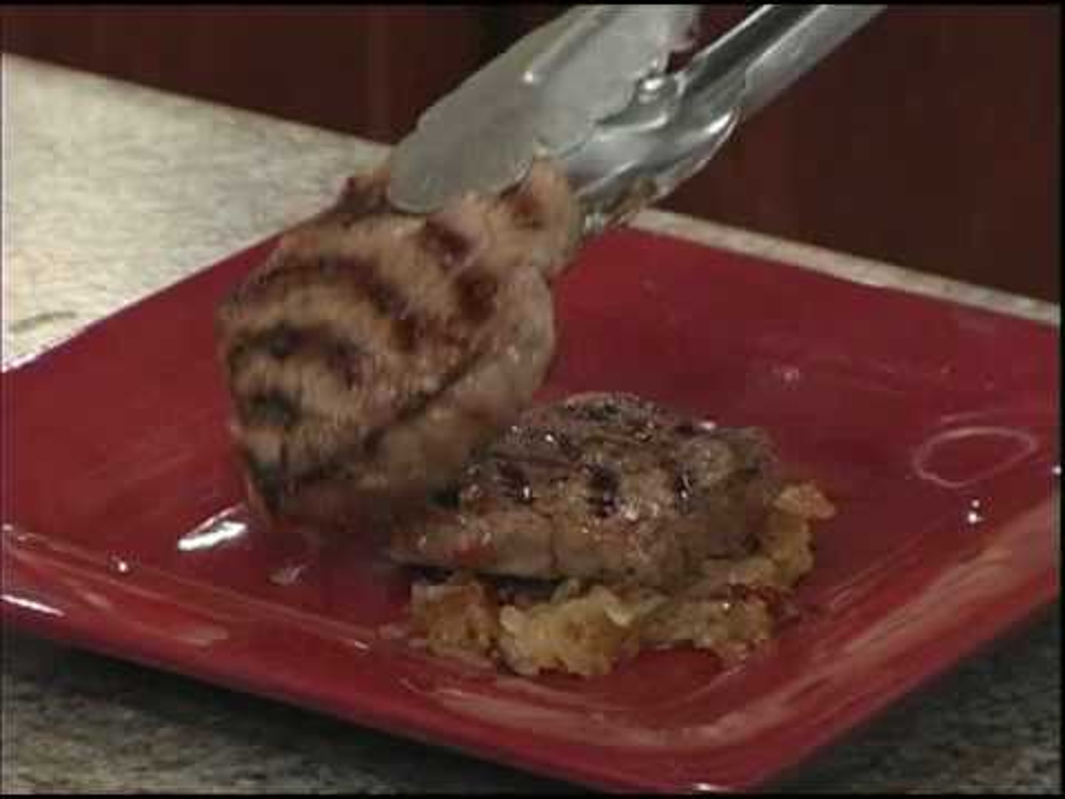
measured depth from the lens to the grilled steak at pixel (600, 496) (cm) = 105.3
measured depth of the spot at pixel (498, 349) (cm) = 103.9
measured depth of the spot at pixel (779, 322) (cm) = 119.9
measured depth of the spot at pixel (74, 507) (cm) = 110.6
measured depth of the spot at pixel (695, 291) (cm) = 122.8
